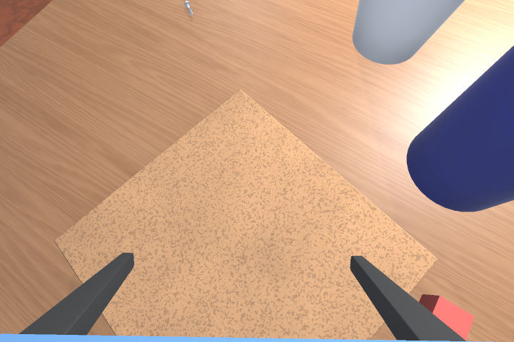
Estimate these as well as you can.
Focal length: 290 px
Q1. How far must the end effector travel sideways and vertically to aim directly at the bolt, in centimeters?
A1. 5.4cm to the left, 16.8cm up

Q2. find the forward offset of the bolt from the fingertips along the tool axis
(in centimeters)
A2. approx. 19.1cm

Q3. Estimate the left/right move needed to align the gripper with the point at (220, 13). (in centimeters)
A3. 2.2cm to the left

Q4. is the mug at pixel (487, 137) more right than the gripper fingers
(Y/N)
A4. Y

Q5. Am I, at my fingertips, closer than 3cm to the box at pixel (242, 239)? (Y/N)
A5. N

